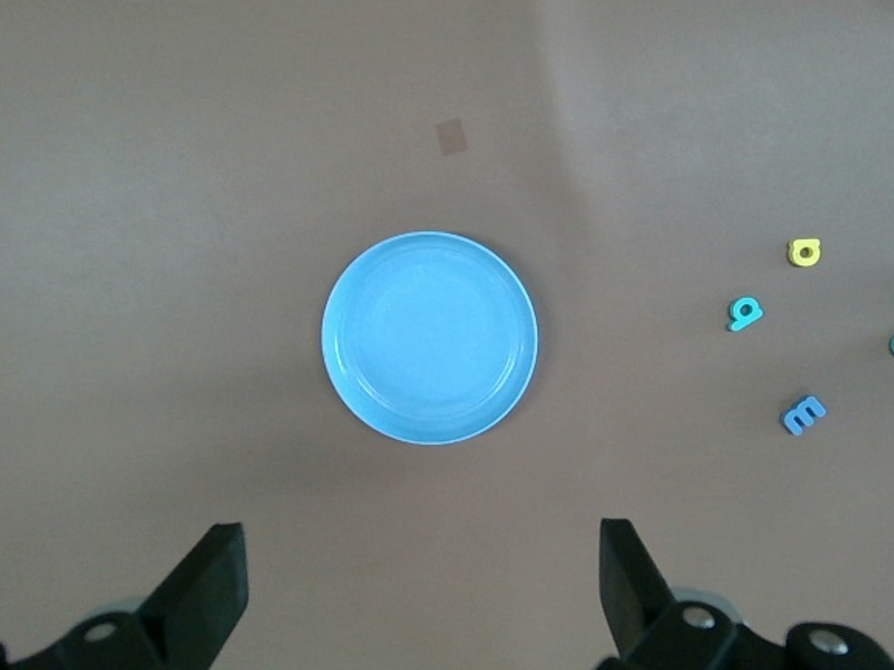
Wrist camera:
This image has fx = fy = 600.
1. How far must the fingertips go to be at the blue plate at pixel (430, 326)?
Estimated at 40.4 centimeters.
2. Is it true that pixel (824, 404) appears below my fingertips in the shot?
No.
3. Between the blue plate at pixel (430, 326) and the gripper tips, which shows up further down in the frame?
The gripper tips are further down in the frame.
